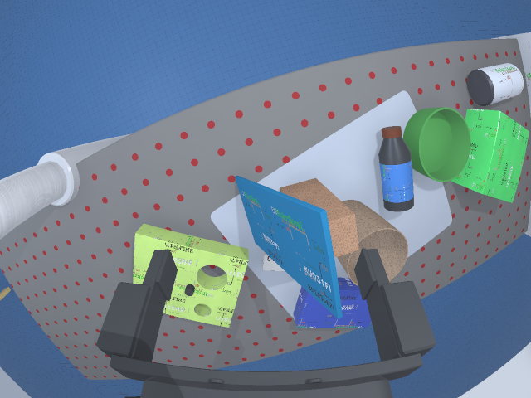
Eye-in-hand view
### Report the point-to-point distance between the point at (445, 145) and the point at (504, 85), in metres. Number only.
0.164

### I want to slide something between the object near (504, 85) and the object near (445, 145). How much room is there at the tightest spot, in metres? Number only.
0.069

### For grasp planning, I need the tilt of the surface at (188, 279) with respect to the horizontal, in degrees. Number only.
1

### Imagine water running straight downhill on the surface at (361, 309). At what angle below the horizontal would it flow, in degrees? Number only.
0

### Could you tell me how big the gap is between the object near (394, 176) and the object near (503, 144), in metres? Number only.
0.113

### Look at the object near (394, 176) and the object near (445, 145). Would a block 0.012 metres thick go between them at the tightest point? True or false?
False

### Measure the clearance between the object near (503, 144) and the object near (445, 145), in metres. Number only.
0.021

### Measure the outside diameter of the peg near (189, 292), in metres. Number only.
0.014

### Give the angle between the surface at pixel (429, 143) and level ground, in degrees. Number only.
0

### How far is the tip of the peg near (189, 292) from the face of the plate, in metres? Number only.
0.013

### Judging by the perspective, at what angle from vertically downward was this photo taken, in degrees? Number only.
18

